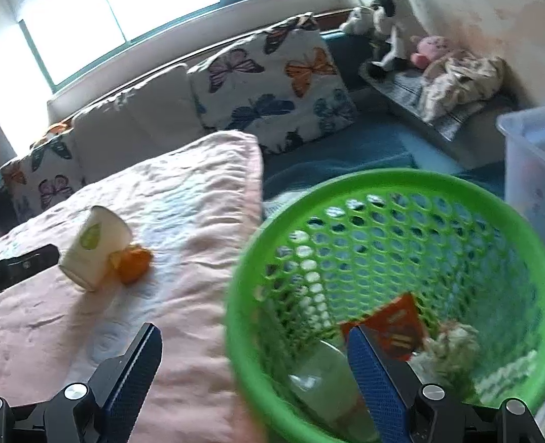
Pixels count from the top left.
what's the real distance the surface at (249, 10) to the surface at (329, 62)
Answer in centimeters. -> That's roughly 89.5 cm.
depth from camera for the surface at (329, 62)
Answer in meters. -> Looks like 1.107 m.
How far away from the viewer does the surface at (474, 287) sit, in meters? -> I'd estimate 0.280 m.
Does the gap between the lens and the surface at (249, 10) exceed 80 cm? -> yes
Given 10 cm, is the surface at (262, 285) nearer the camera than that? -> no
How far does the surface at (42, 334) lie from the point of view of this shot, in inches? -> About 11.0 in from the camera.
